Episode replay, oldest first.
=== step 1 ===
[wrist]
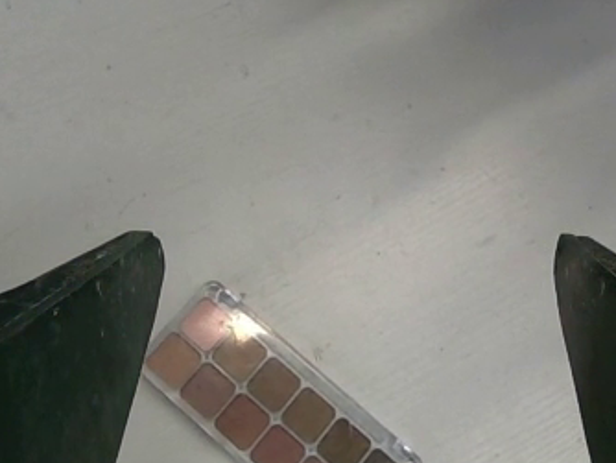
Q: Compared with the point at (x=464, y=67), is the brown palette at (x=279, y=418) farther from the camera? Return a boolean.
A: false
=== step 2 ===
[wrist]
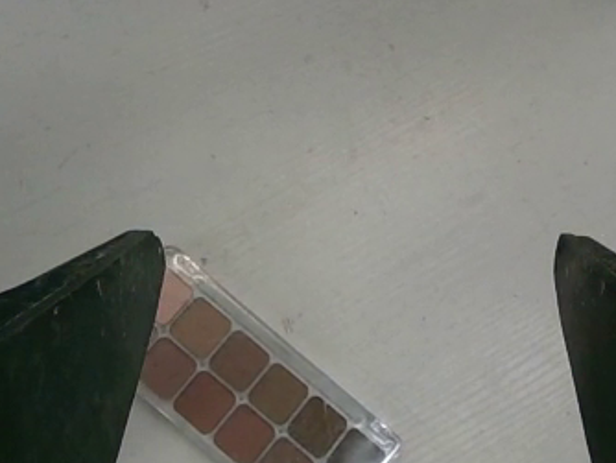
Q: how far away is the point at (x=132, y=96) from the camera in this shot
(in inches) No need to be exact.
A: 13 inches
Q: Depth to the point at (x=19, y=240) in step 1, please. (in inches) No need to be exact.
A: 14 inches
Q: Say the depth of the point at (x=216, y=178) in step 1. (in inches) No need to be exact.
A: 14 inches
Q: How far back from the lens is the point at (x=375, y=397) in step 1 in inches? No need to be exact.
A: 14 inches
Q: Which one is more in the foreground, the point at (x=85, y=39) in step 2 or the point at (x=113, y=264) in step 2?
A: the point at (x=113, y=264) in step 2
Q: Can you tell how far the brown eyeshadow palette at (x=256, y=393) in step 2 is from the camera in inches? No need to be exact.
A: 12 inches
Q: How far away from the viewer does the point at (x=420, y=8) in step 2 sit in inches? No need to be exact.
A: 14 inches
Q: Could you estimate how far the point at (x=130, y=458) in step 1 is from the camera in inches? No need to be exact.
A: 13 inches
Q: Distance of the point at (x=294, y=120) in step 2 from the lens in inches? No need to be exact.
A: 13 inches
